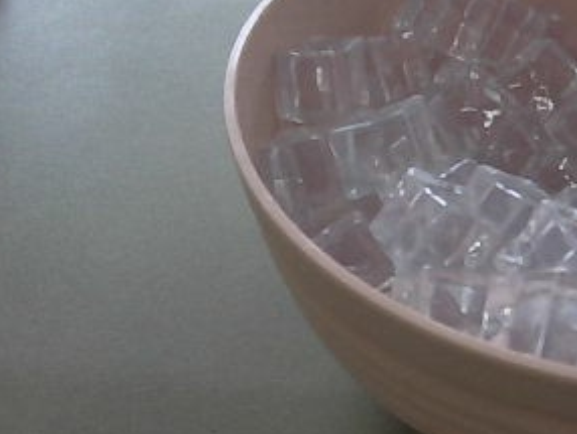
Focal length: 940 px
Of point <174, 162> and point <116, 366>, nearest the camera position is point <116, 366>.
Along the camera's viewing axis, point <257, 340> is 303 mm out.
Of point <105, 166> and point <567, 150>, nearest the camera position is point <567, 150>.
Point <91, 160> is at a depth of 374 mm.
